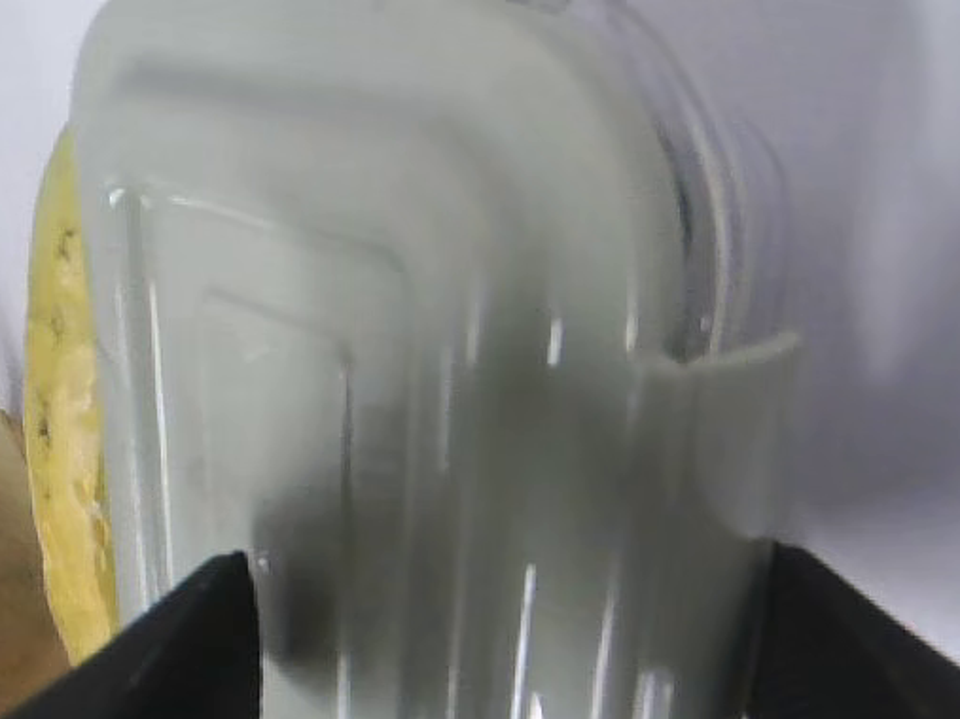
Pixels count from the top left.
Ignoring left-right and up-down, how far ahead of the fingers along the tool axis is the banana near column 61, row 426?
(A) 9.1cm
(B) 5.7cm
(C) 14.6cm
A
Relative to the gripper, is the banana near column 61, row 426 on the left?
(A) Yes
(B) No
A
